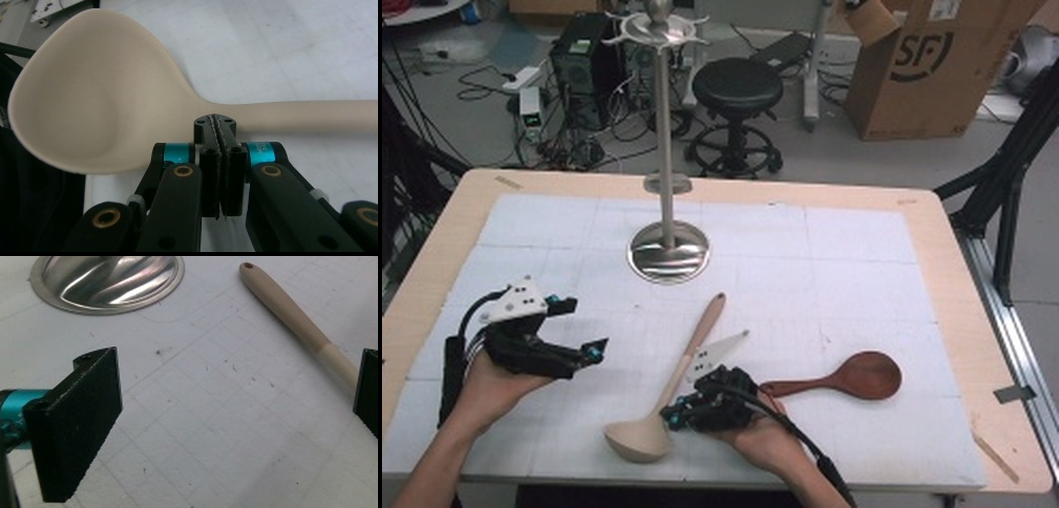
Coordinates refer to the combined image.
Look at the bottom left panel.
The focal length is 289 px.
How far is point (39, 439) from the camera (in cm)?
6.2
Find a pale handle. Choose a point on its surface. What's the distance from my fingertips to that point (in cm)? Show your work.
Where the fingertips would meet: pixel (235, 364), depth ≈ 11.2 cm
Pale handle: pixel (289, 315), depth ≈ 25.1 cm
Forward = object depth − fingertip depth = 25.1 − 11.2 = 13.9 cm
Right of the fingertips ≈ 6.0 cm
Down from the fingertips ≈ -3.4 cm
Distance = √(forward² + right² + down²) = √(13.9² + 6.0² + (-3.4)²) = 15.5 cm
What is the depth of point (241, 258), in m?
0.326
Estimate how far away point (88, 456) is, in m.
0.076
